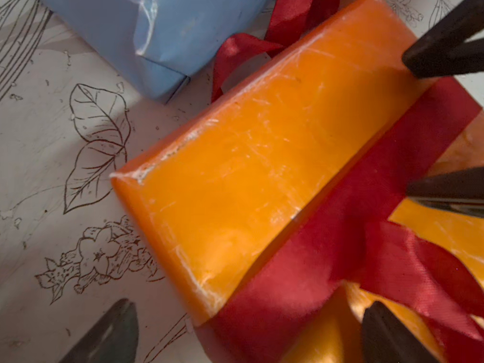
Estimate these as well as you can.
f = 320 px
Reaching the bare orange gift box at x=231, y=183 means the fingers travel 0.7 centimetres left, 3.0 centimetres up and 2.2 centimetres forward.
